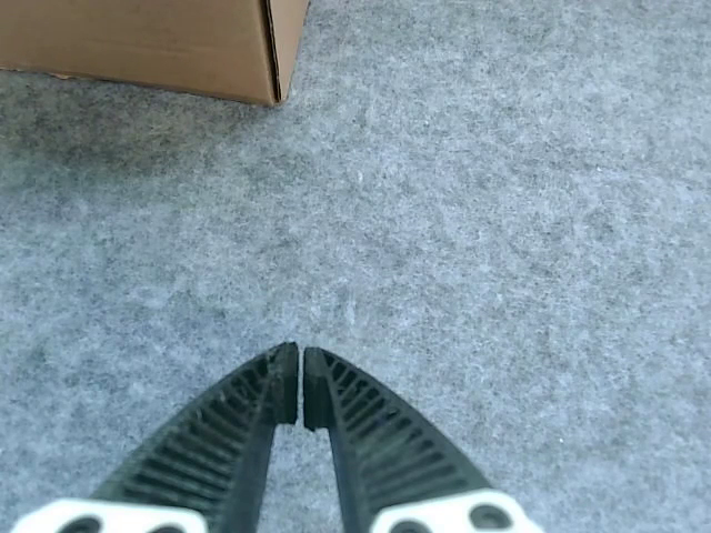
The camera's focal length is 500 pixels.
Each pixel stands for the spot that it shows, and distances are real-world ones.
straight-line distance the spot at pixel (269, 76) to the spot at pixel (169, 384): 0.107 m
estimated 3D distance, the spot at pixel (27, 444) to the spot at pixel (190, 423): 0.084 m
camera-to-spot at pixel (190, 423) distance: 0.097 m
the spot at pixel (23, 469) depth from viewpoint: 0.145 m
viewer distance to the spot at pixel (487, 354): 0.164 m
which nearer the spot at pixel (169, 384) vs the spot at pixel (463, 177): the spot at pixel (169, 384)
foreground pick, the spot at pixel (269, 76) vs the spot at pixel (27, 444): the spot at pixel (27, 444)
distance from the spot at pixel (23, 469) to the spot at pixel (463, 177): 0.168 m
